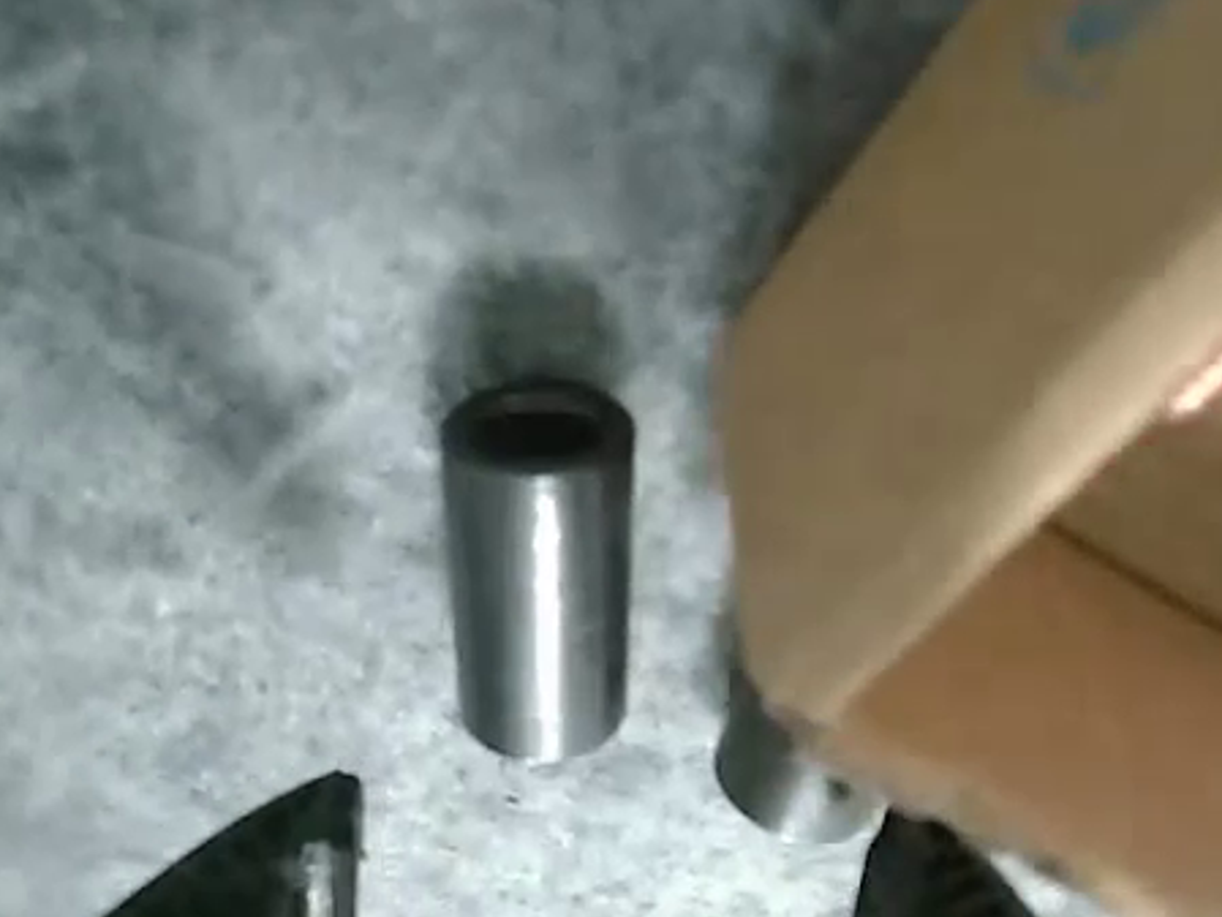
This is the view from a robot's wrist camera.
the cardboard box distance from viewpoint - 0.07 m
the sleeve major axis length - 0.04 m
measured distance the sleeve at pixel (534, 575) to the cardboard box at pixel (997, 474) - 0.05 m
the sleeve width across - 0.02 m
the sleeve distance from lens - 0.12 m
